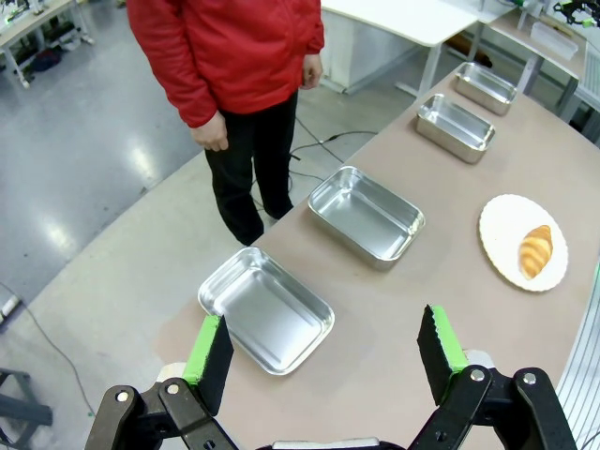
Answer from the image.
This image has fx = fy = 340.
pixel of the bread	(536,250)
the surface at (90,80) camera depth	2502 mm
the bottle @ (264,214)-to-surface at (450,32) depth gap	No bottle visible
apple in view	0
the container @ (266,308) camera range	523 mm
